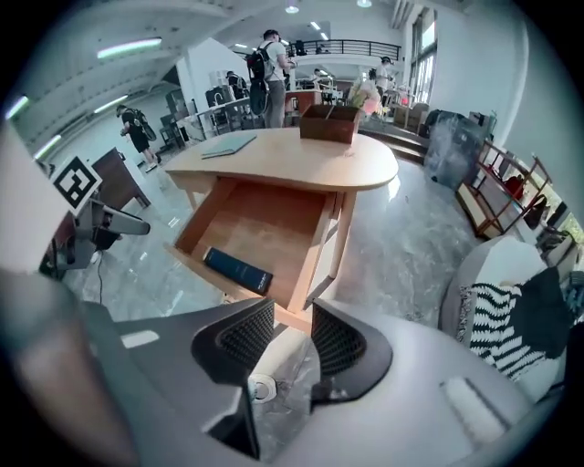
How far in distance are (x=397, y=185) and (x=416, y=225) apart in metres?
0.489

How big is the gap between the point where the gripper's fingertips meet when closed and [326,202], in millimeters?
207

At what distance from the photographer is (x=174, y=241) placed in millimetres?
284

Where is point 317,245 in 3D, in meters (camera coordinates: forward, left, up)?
(0.232, -0.038, -0.026)

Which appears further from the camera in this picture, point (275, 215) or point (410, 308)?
point (410, 308)

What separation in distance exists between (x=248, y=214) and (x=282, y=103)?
6.347 ft

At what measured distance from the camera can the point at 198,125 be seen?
2.647 meters

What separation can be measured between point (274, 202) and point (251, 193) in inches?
3.45

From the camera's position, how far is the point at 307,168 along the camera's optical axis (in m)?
0.277

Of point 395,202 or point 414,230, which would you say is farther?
point 395,202

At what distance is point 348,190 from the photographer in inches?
9.26

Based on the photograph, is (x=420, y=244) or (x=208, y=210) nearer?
(x=208, y=210)

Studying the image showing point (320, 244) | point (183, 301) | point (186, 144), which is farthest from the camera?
point (186, 144)

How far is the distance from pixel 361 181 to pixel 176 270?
3.029ft

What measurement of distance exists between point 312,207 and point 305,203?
2.3cm

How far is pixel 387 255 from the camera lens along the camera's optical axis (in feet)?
2.002

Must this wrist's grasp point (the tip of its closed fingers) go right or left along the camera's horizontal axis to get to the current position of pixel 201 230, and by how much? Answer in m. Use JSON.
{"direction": "left", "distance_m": 0.258}

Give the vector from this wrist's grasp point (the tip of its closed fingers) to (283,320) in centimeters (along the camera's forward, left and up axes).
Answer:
(6.5, 0.9, -7.2)

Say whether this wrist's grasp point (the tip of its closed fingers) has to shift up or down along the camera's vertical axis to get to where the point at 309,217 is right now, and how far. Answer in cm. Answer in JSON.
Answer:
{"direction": "up", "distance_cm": 8.6}

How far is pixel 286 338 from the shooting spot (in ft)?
1.393

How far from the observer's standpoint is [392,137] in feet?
5.112

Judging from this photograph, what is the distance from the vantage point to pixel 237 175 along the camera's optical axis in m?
0.294

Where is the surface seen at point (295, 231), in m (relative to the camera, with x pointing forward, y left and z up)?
(0.321, -0.001, -0.001)

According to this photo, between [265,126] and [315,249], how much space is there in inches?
85.69

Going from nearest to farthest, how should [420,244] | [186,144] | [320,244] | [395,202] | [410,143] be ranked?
[320,244]
[420,244]
[395,202]
[410,143]
[186,144]

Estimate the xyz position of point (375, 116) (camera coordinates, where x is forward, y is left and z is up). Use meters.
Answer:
(2.269, -1.807, 2.567)

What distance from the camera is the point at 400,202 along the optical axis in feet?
2.835
